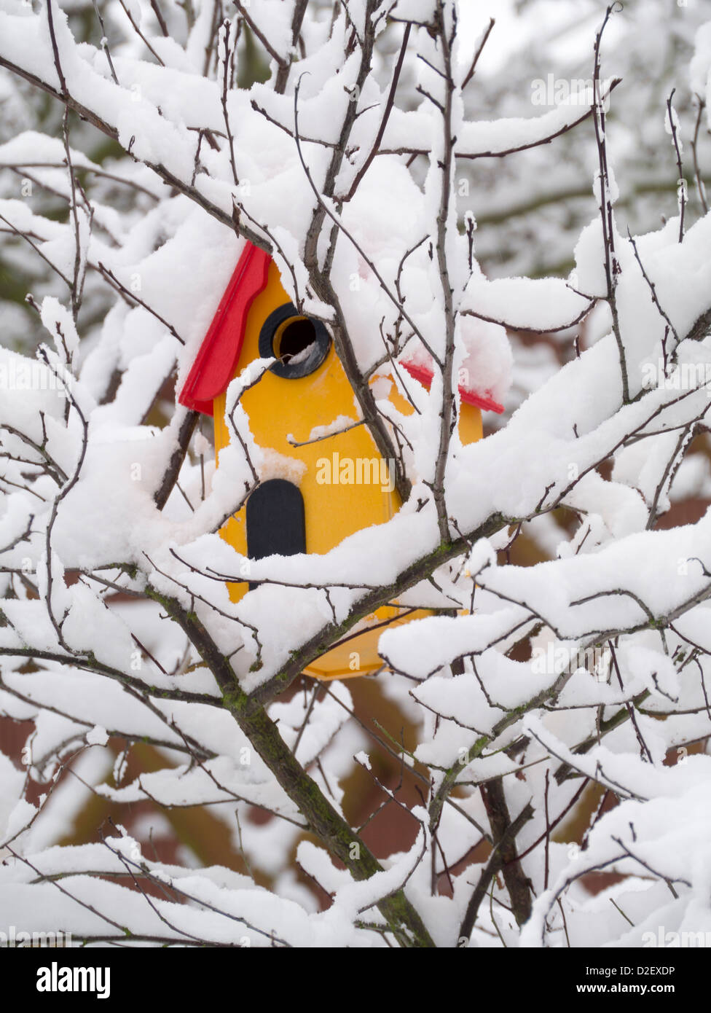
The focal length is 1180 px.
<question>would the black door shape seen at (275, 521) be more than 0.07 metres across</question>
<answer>No</answer>
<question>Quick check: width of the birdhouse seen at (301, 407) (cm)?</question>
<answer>14.3 centimetres</answer>
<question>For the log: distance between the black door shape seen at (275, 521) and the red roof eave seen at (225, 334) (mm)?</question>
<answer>101 millimetres</answer>
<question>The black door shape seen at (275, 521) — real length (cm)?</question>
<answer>5.8 centimetres</answer>
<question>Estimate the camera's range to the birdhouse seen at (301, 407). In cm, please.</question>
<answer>59.6 centimetres</answer>
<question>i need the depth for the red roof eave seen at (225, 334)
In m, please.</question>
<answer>0.610 metres</answer>
